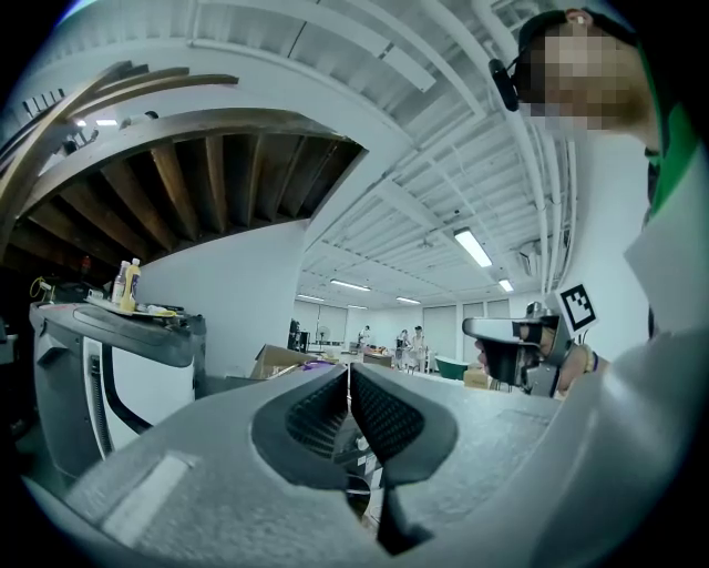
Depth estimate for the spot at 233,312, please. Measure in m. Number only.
1.49

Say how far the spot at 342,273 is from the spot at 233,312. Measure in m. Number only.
3.11

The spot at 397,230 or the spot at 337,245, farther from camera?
spot at 337,245

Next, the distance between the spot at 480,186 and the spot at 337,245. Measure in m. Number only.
2.40

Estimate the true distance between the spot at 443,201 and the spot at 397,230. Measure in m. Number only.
0.82

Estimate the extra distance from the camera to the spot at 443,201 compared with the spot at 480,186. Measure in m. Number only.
0.35

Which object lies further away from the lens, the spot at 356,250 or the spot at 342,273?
spot at 342,273

